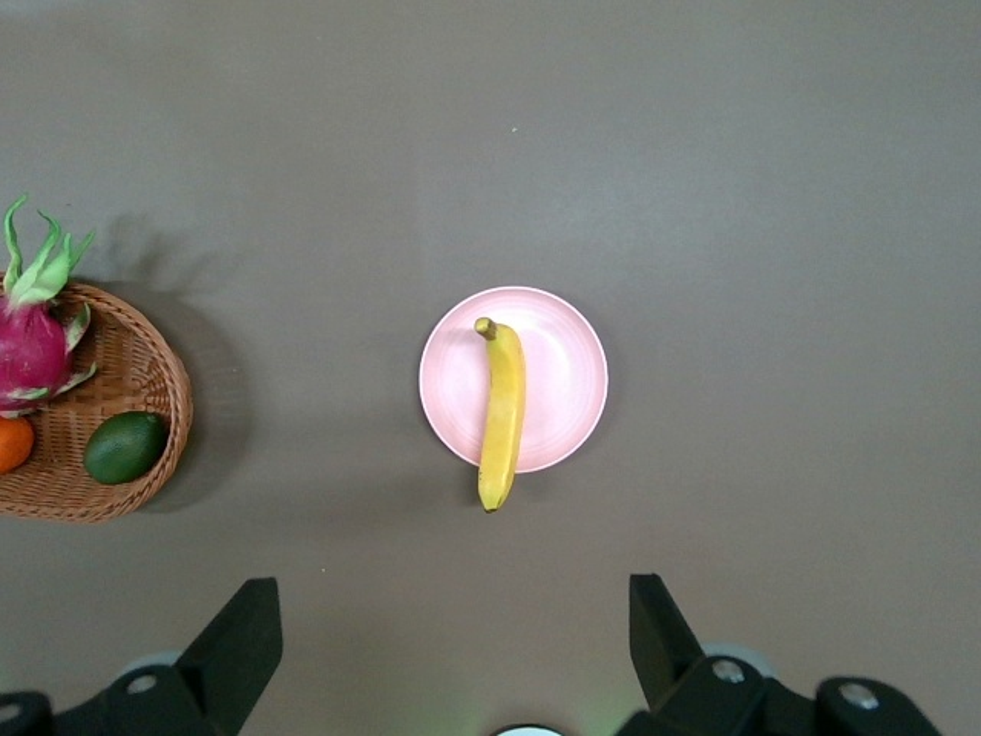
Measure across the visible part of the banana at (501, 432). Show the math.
Actual span: about 17.6 cm
Endpoints: (499, 323), (503, 501)
Span in pixels = sqrt((503 - 499)^2 + (501 - 323)^2) = 178 px
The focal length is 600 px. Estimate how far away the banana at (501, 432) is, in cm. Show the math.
Distance = focal length * actual span / span in pixels = 600 * 17.6 / 178 = 59.3 cm
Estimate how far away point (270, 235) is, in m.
0.630
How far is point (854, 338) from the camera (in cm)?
63.0
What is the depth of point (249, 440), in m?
0.655
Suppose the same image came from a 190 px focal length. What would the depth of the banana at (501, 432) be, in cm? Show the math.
Distance = focal length * actual span / span in pixels = 190 * 17.6 / 178 = 18.8 cm
